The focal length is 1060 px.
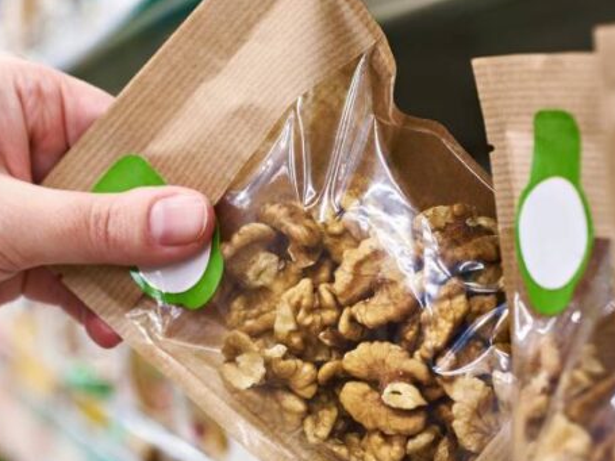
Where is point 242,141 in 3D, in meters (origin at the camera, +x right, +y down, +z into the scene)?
(-0.04, -0.05, 0.65)

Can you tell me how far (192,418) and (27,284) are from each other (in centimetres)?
28

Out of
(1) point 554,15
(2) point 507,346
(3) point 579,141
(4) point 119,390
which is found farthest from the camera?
(4) point 119,390

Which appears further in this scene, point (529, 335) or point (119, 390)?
point (119, 390)

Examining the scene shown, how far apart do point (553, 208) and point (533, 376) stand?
77 millimetres

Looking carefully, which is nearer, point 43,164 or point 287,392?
point 287,392

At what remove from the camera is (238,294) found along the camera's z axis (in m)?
0.63

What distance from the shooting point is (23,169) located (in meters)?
0.80

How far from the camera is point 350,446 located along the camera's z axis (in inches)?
23.4

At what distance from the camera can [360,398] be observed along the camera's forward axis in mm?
577

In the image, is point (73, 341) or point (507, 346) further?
point (73, 341)

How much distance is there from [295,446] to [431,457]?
0.27ft

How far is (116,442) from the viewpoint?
1428 mm

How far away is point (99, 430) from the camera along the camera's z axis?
1.51 meters

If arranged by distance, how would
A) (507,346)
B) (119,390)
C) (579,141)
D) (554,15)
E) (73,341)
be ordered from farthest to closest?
1. (73,341)
2. (119,390)
3. (554,15)
4. (507,346)
5. (579,141)

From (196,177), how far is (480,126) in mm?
287

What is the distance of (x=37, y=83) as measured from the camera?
0.80 m

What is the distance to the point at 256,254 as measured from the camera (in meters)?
0.63

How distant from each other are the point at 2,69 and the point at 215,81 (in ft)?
0.75

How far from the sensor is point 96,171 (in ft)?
2.26

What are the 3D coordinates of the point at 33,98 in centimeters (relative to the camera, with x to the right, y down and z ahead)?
(-20, -10, 80)

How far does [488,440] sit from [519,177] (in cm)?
15

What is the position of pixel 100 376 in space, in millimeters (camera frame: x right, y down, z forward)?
(-295, 209, 1532)
